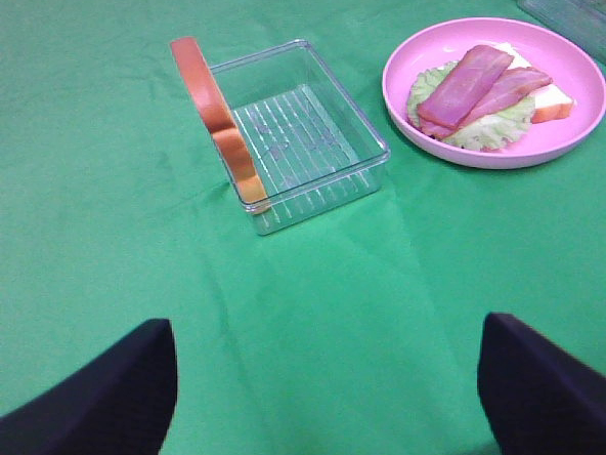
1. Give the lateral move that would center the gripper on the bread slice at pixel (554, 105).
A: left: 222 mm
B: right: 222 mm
B
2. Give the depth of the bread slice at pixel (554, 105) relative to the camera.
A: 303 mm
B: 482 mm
B
